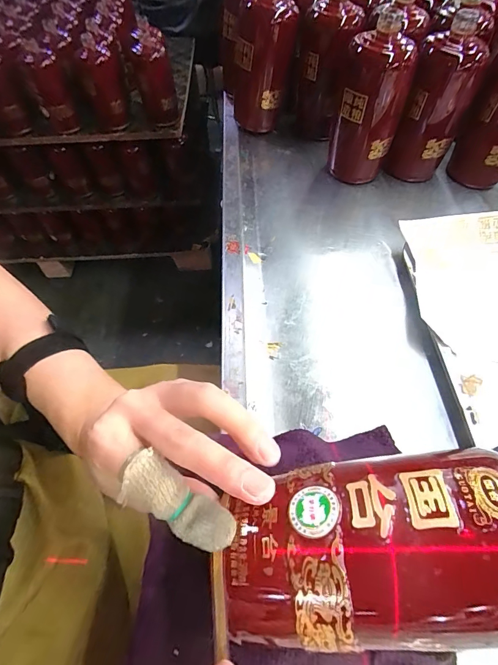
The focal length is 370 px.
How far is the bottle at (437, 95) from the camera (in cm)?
47.9
